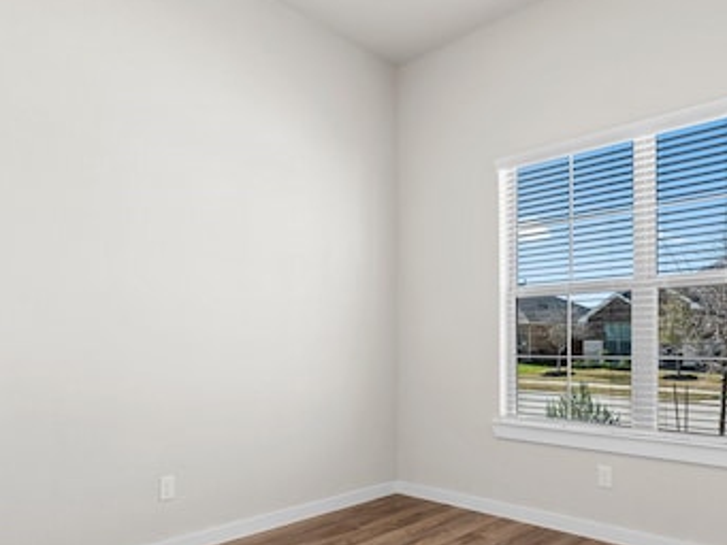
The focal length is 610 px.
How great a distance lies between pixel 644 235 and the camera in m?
3.30

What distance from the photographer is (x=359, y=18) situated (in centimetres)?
407

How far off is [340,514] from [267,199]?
6.63 feet

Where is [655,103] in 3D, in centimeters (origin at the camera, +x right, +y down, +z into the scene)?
(154, -88, 324)

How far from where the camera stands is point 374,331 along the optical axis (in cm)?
428

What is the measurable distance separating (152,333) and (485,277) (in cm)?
208

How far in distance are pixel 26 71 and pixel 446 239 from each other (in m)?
2.55

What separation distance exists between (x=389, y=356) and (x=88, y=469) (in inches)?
85.4

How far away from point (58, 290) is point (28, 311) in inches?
6.2

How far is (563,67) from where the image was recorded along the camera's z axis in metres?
3.67

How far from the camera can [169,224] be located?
10.6 ft

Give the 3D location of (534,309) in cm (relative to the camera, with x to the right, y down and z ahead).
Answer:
(109, 25, 381)

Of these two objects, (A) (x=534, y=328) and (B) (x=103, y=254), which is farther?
(A) (x=534, y=328)

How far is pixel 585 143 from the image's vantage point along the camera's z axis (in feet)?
11.6

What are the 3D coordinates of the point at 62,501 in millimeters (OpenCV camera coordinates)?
(-1353, 1044, 2712)

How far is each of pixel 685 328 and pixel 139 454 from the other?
286cm

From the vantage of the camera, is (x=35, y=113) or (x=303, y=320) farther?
(x=303, y=320)

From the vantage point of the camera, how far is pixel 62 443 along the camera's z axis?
2.74 meters

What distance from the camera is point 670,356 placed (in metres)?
3.13

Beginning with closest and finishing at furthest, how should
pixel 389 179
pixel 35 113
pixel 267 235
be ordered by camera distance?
1. pixel 35 113
2. pixel 267 235
3. pixel 389 179

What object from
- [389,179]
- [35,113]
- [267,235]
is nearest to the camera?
[35,113]

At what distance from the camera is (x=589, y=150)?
11.7 ft

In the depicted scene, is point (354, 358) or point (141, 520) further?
point (354, 358)
